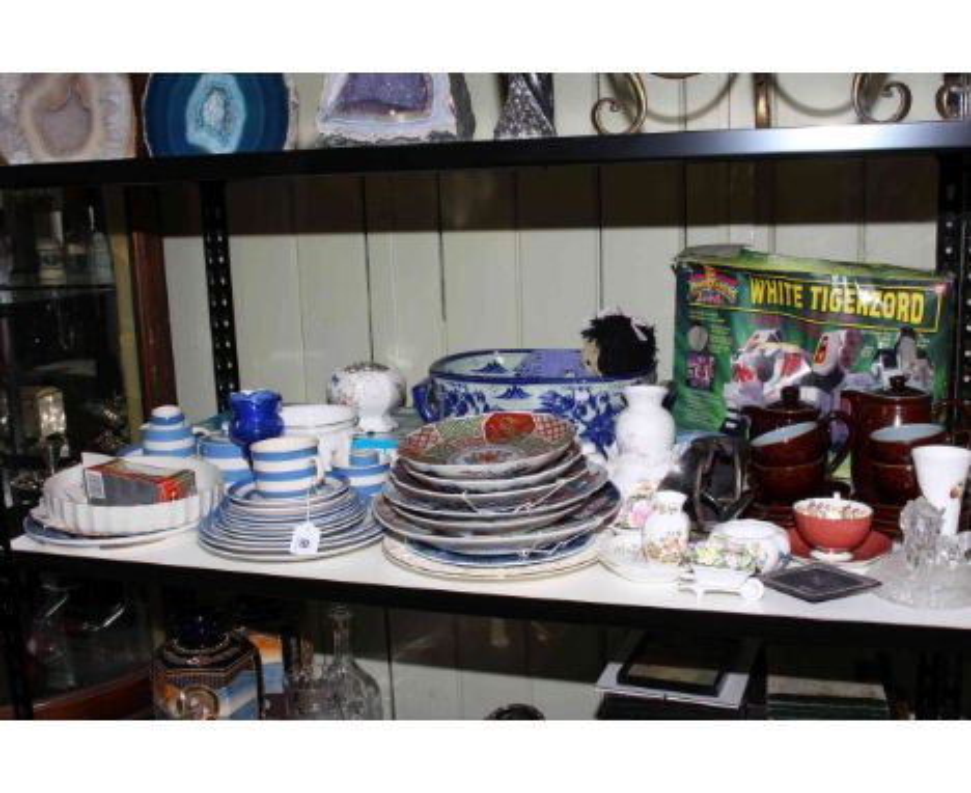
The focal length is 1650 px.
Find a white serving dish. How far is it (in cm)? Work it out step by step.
Position in the image: (131, 517)
Edges: (44, 505), (220, 493)
Size in pixels = √((220 − 44)² + (505 − 493)²) = 176 px
Physical size ≈ 23.4 cm
Depth = focal length × physical size ÷ size in pixels = 1650 × 23.4 ÷ 176 = 219.4 cm
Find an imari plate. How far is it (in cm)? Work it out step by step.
Position in the image: (486, 445)
Edges: (399, 453), (573, 436)
Size in pixels = √((573 − 399)² + (453 − 436)²) = 175 px
Physical size ≈ 22.3 cm
Depth = focal length × physical size ÷ size in pixels = 1650 × 22.3 ÷ 175 = 210.3 cm
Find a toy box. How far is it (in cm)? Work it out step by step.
Position in the image: (799, 331)
Edges: (675, 341), (951, 320)
Size in pixels = √((951 − 675)² + (341 − 320)²) = 277 px
Physical size ≈ 35.7 cm
Depth = focal length × physical size ÷ size in pixels = 1650 × 35.7 ÷ 277 = 212.7 cm
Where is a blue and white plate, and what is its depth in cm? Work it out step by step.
Position in the image: (501, 511)
Edges: (395, 505), (602, 486)
Size in pixels = √((602 − 395)² + (505 − 486)²) = 208 px
Physical size ≈ 25.8 cm
Depth = focal length × physical size ÷ size in pixels = 1650 × 25.8 ÷ 208 = 204.7 cm
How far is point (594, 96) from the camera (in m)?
2.390
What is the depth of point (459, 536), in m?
2.024
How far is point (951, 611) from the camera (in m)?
1.872
